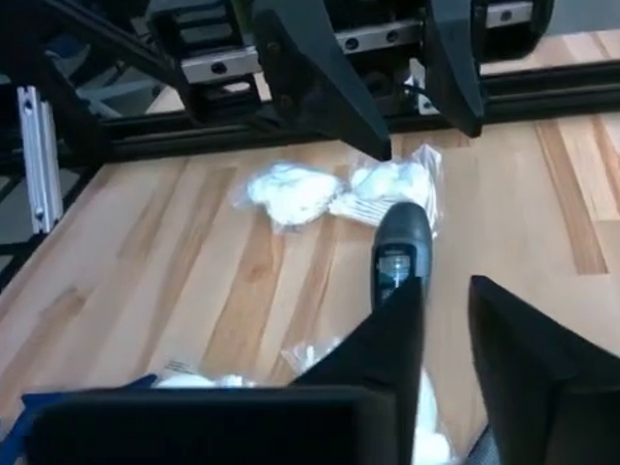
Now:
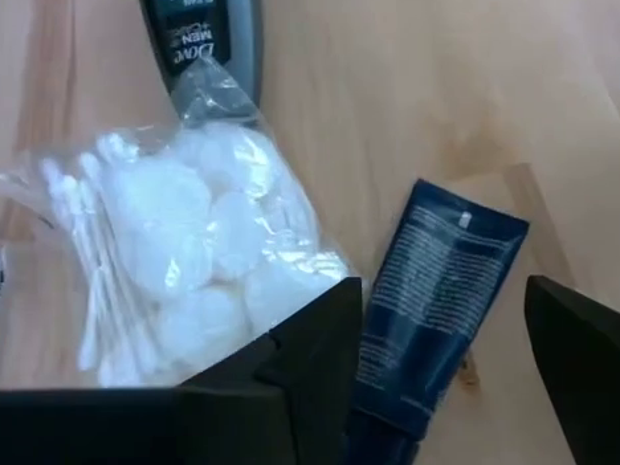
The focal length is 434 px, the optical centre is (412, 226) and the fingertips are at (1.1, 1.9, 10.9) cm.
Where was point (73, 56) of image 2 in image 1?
[326, 284]
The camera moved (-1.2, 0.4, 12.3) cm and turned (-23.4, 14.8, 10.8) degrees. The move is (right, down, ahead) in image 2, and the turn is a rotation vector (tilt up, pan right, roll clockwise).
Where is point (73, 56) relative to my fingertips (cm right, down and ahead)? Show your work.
In image 1: (326, 284)
Lens distortion: small
Corrected for the turn = (326, 284) rotated by (23.4, -14.8, -10.8) degrees = (192, 129)
Disparity in x = 192 - 73 = 119 px
Pixels from centre = 192 - 412 = -220 px
Depth = (focal length * move right - pixels from centre * move ahead) / disparity = (434 * (-1.2) - (-220) * 12.3) / 119 = (-520.8 - (-2706)) / 119 = 2185.2 / 119 = 18.4 cm
Right of the camera: about -14.6 cm
Down from the camera: about -7.3 cm
From the fingertips = (right, down, depth) - fingertips = (-14.6, -7.3, 18.4) - (1.1, 1.9, 10.9) = (-15.7, -9.2, 7.5) cm
Would the fingertips close on that exact spot? no
